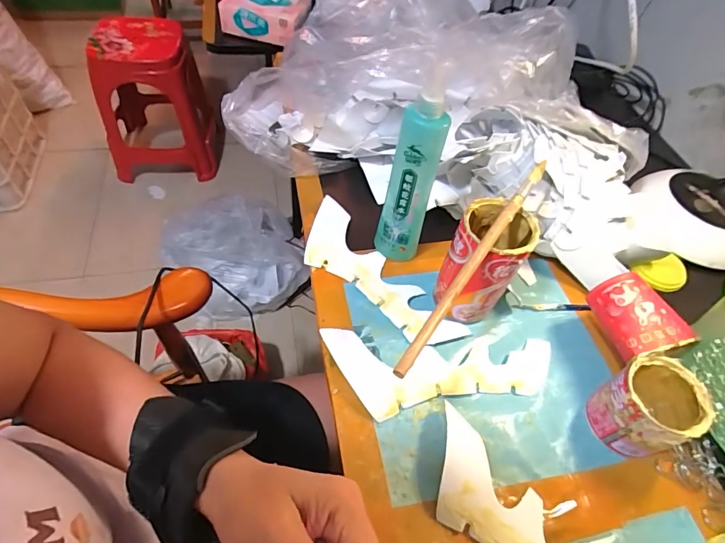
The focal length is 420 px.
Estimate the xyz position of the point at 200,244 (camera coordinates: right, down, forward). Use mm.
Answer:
(-453, -77, 1179)

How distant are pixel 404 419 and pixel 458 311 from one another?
12.0cm

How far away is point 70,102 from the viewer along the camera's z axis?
1.522 m

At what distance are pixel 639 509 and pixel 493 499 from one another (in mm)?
129

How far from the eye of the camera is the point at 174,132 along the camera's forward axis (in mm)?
1623

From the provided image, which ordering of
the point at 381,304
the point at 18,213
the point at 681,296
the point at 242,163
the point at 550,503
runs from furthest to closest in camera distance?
the point at 242,163 > the point at 18,213 > the point at 681,296 > the point at 381,304 > the point at 550,503

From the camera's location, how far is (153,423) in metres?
0.290

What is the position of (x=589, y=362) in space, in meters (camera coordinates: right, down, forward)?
(0.228, 0.092, 0.424)

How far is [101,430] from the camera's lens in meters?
0.293

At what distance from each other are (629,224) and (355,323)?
0.315m

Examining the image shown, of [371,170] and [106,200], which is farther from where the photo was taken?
[106,200]

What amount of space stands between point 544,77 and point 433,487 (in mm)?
421

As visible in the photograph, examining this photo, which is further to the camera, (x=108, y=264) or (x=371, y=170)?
(x=108, y=264)

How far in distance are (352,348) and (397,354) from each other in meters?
0.046

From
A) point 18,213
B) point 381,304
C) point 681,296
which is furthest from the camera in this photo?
point 18,213

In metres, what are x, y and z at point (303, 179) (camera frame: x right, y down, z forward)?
(-0.076, -0.120, 0.550)

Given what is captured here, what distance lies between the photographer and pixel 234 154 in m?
1.629

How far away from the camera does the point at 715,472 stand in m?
0.371

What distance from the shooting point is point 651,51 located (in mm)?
646

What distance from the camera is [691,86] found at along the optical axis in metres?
0.597

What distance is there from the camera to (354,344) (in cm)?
41.2

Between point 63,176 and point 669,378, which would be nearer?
point 669,378

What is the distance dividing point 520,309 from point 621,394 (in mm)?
133
